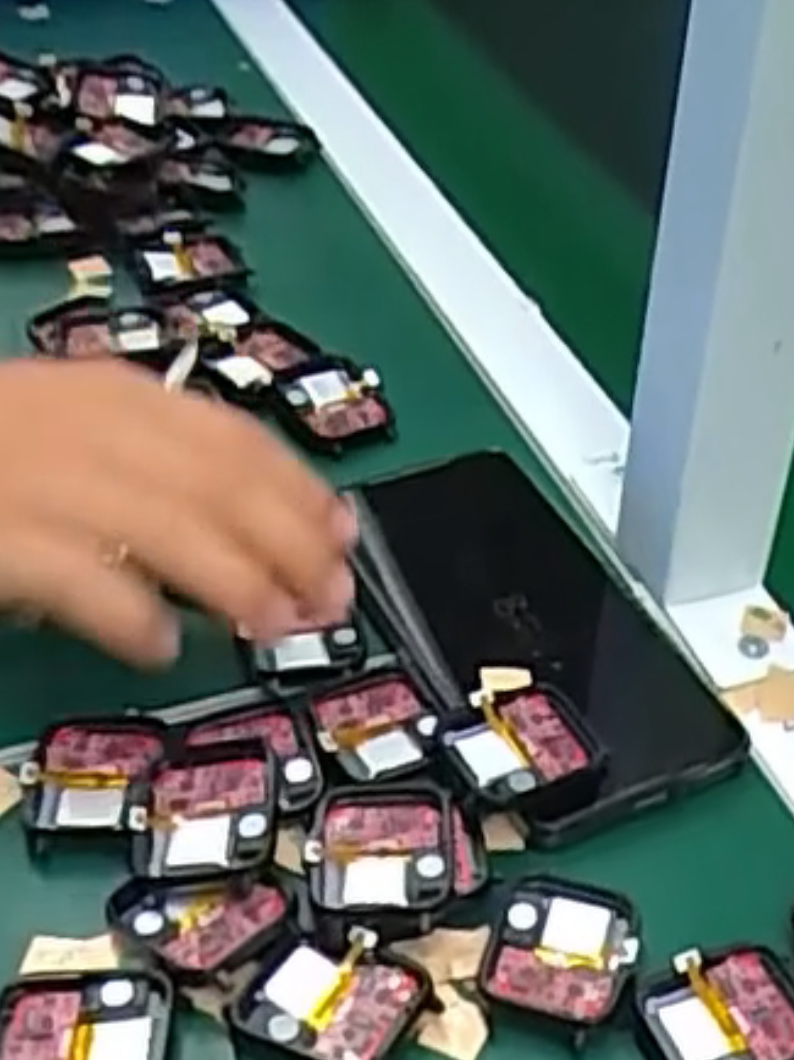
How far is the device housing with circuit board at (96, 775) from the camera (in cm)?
41.6
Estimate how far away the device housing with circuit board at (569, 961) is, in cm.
38.3
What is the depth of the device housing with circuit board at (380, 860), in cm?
39.7
